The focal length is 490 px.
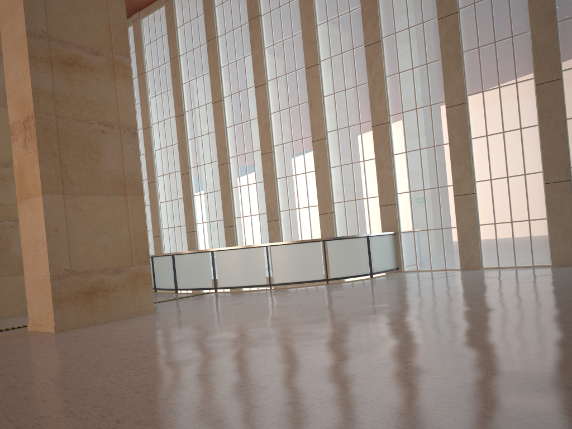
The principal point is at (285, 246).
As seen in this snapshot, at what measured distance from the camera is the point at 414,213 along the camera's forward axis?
20.8m

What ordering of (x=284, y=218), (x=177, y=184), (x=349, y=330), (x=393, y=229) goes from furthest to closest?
(x=177, y=184), (x=284, y=218), (x=393, y=229), (x=349, y=330)

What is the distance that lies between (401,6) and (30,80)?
15.0 m

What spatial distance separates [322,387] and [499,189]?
609 inches

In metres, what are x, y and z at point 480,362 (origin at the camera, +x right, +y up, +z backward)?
(2.40, -1.43, -6.12)

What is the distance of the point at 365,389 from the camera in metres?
5.48

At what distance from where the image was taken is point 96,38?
1401 centimetres

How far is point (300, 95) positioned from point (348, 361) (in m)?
19.5

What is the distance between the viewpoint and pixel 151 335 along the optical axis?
34.6ft

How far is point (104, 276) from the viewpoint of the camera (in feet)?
44.8

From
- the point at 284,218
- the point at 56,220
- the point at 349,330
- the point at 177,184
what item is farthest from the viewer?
the point at 177,184

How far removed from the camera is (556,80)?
17.1 m

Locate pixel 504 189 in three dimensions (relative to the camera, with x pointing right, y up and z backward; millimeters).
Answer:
(8184, 2164, -18499)

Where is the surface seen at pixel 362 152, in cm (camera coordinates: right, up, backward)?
(342, 425, -2220)

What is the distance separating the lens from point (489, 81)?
18.6 metres

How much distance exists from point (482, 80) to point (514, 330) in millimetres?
13942

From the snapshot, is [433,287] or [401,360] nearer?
[401,360]

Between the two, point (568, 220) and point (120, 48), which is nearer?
point (120, 48)

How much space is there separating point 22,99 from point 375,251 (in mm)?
13236

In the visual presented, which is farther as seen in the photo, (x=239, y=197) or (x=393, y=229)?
(x=239, y=197)

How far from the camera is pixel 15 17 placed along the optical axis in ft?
41.8

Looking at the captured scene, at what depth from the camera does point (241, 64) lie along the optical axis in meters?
26.5

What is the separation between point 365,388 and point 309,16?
856 inches
